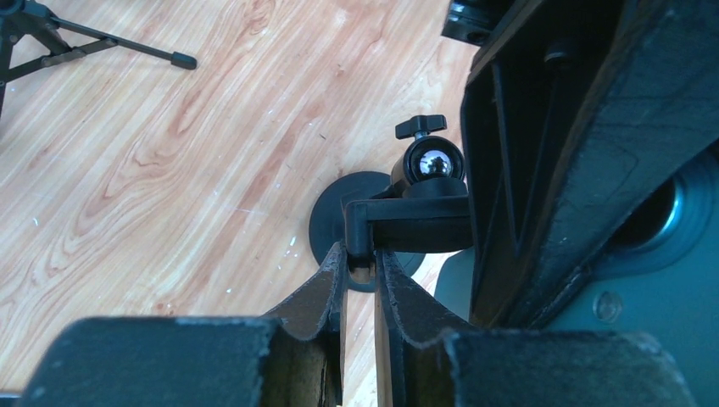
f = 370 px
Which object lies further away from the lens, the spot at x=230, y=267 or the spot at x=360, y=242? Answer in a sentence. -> The spot at x=230, y=267 is the more distant one.
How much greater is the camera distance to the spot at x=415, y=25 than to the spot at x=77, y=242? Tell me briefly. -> Just about 85 millimeters.
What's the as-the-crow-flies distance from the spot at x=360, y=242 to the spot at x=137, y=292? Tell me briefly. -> ~275 millimeters
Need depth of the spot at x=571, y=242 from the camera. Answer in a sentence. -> Its depth is about 67 millimeters.
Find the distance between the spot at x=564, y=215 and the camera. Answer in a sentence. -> I'd say 63 millimeters.
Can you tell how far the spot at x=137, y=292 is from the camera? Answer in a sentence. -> It's roughly 313 millimeters from the lens.
